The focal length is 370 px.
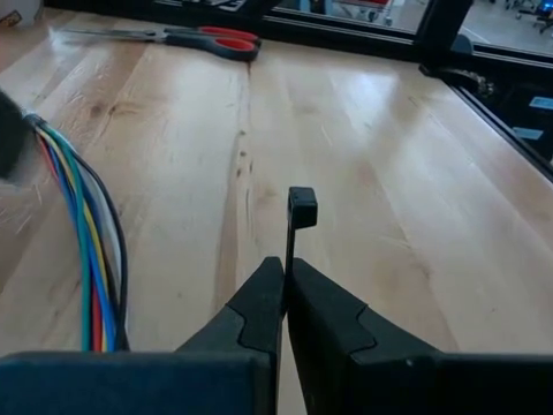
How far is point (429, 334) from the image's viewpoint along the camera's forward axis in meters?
0.15

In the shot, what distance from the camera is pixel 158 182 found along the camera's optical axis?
19.3 centimetres

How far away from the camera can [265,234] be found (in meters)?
0.18

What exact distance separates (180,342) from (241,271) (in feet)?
0.14

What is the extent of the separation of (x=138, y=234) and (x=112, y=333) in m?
0.05

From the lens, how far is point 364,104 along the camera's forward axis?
331mm

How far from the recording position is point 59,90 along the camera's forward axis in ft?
0.82

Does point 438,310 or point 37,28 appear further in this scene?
point 37,28

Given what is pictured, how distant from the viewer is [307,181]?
0.22 m

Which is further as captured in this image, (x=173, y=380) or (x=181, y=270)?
(x=181, y=270)

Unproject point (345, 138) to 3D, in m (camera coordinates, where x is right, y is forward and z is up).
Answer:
(0.049, 0.274, 0.049)

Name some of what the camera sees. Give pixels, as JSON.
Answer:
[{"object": "ziptie", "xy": [297, 219]}]

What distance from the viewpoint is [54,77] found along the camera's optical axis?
26.3 cm

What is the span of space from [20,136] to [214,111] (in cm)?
17.1

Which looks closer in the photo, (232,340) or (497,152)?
(232,340)

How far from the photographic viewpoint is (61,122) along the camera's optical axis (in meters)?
0.22

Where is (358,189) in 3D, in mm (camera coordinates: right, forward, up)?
(48, 226, 11)

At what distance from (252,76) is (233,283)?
0.23 meters
